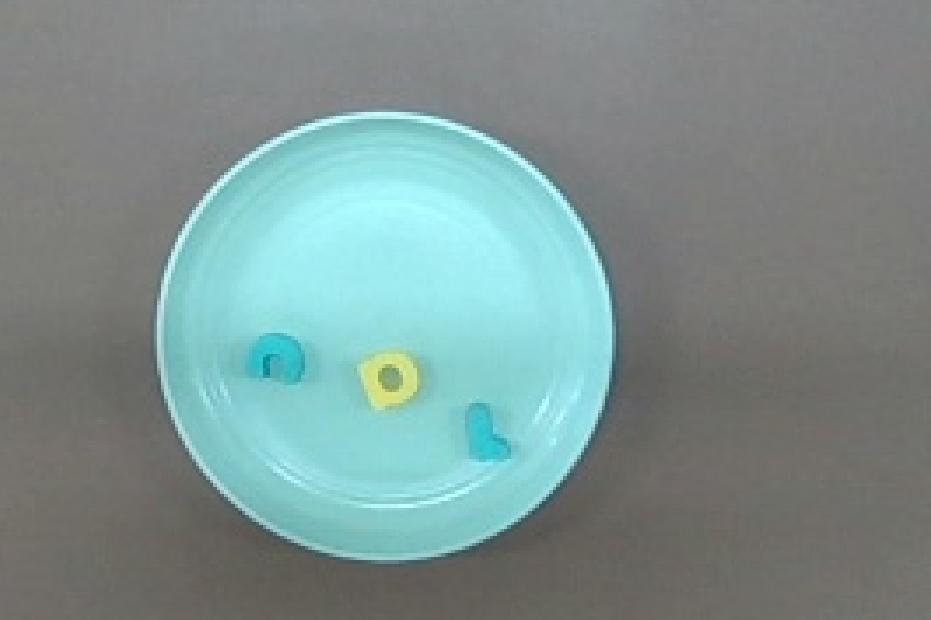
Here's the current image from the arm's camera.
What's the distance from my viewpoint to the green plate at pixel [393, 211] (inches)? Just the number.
24
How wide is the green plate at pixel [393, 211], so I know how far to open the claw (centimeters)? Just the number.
20
